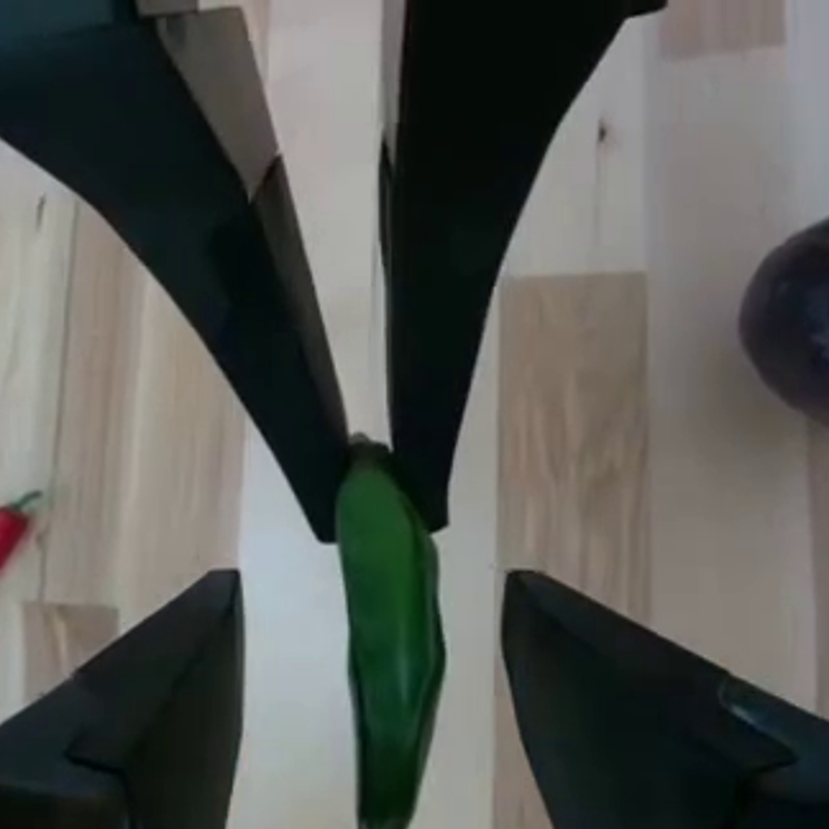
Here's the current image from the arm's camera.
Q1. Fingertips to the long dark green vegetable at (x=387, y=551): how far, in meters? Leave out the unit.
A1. 0.009

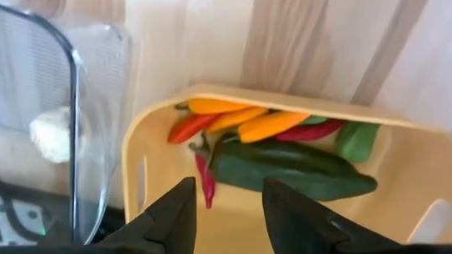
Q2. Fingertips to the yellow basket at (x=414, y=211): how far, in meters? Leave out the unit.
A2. 0.162

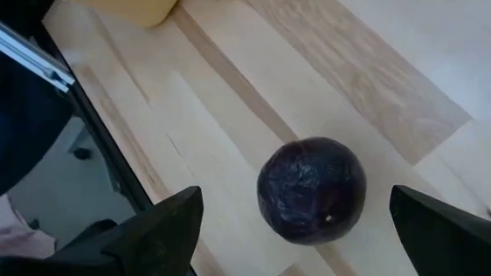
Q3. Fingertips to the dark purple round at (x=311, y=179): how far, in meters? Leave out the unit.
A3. 0.047

